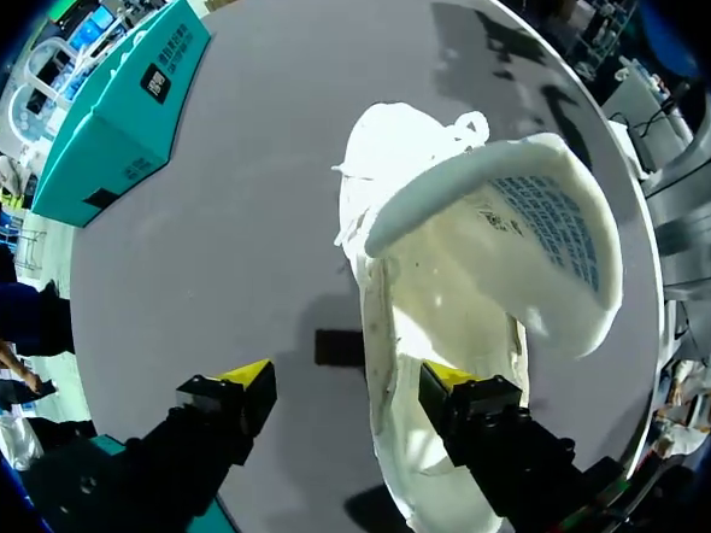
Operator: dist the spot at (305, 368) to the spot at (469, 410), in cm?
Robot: 15.2 centimeters
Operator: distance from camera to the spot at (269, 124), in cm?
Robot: 23.1 centimeters
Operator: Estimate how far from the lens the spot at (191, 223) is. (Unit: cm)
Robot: 22.5 centimeters
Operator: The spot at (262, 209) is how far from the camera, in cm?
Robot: 21.6 centimeters
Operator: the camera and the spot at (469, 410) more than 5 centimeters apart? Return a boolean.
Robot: True
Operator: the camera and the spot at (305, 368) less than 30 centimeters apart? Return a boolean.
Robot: True
